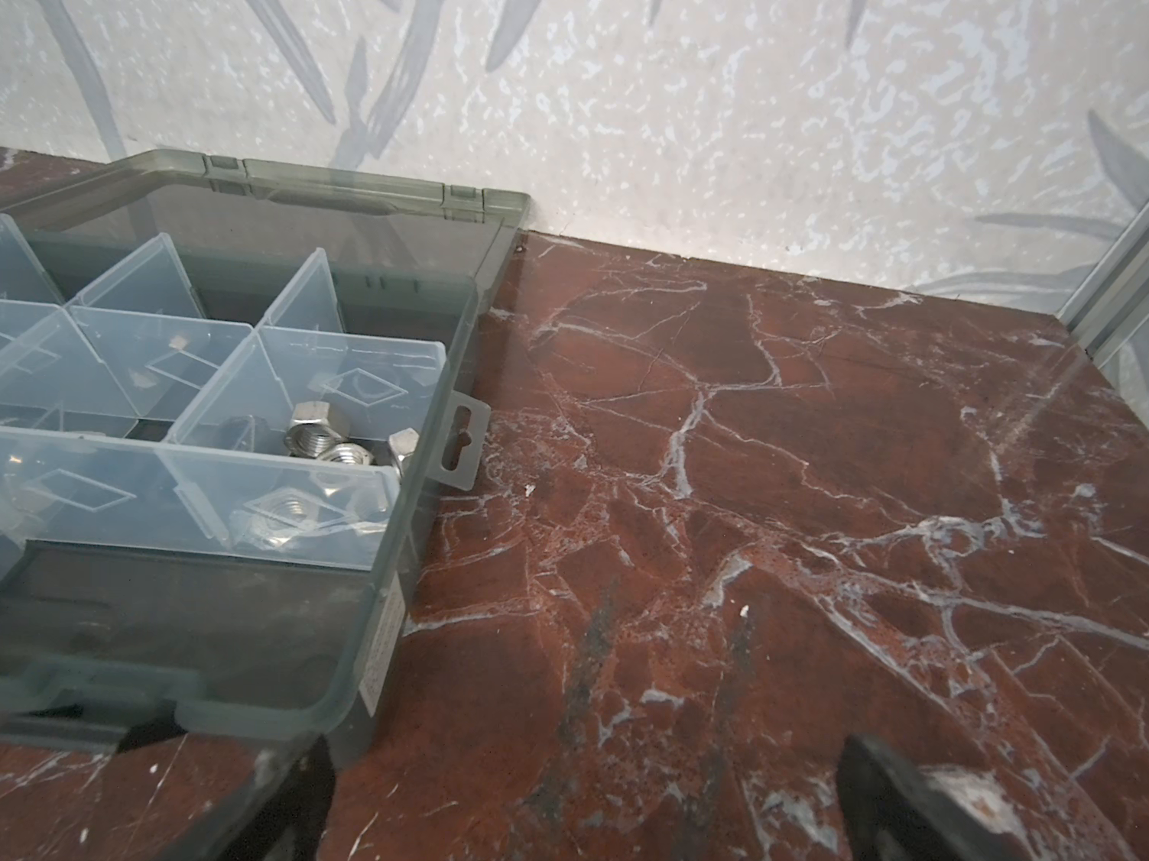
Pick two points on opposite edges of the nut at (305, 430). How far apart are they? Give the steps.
Physical size ≈ 2.6 cm
Opposite edges: (284, 443), (340, 411)
Size in the image = √((340 - 284)² + (443 - 411)²) = 64 px
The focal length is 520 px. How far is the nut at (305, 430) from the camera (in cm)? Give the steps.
Depth = focal length · physical size / size in the image = 520 · 2.6 / 64 = 21.1 cm
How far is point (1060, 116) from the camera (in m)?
0.34
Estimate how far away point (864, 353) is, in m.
0.33
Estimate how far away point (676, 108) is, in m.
0.37
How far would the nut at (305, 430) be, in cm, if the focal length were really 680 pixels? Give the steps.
Depth = focal length · physical size / size in the image = 680 · 2.6 / 64 = 27.6 cm
